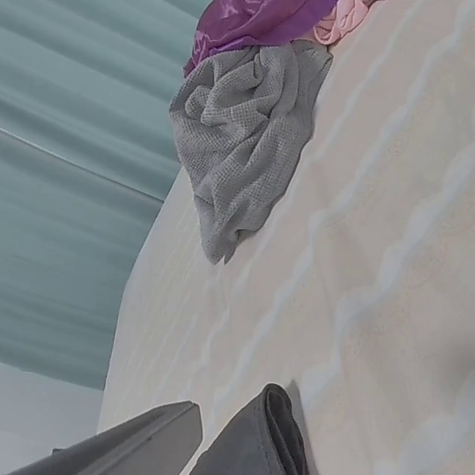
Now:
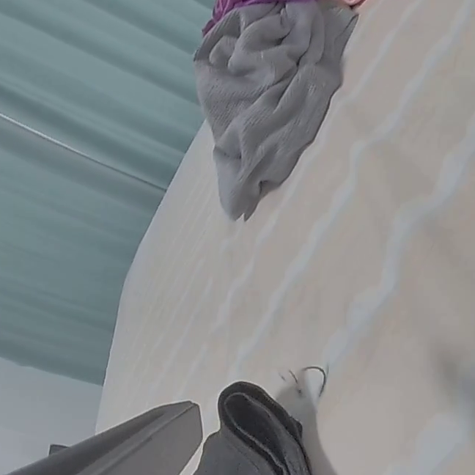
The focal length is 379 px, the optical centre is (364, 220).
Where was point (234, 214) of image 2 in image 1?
[213, 258]
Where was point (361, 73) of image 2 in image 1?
[328, 129]
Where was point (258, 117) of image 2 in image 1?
[229, 174]
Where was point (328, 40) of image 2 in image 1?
[301, 86]
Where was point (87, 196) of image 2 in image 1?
[87, 207]
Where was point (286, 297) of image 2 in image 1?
[254, 356]
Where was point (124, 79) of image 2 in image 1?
[122, 92]
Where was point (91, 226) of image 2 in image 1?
[92, 235]
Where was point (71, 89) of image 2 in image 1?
[70, 102]
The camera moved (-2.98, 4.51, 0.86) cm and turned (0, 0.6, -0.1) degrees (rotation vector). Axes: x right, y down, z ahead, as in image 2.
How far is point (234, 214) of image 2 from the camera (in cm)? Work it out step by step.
Match in image 1: (213, 258)
Lens distortion: too large to triangulate
Estimated depth ≈ 36.2 cm
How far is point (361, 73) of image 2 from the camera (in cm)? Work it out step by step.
Match in image 1: (328, 129)
Lens distortion: too large to triangulate
Estimated depth ≈ 30.0 cm
